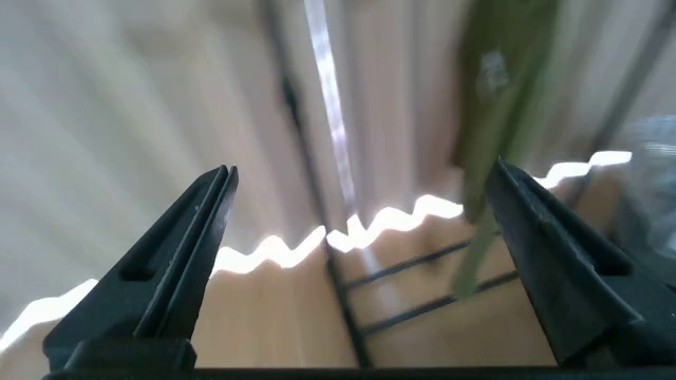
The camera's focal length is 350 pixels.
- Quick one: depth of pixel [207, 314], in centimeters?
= 112.6
